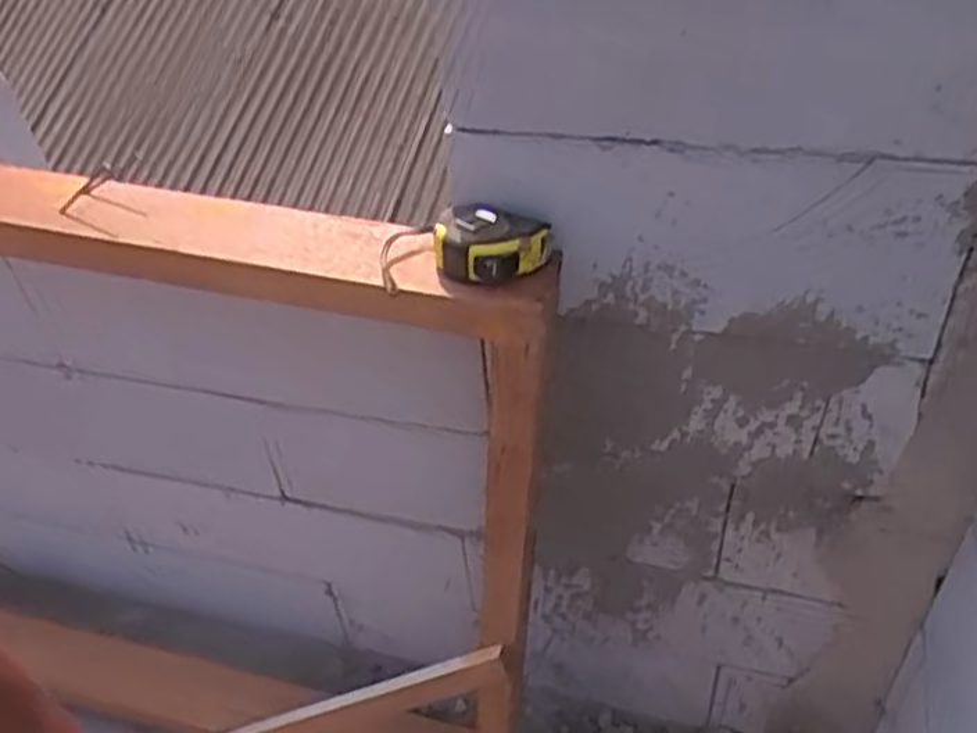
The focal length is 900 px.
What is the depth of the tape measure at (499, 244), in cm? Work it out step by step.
Edges: (433, 236), (553, 249)
Actual size ≈ 10.8 cm
Apparent size = sqrt((553 - 433)^2 + (249 - 236)^2) = 121 px
Depth = focal length * actual size / apparent size = 900 * 10.8 / 121 = 80.3 cm
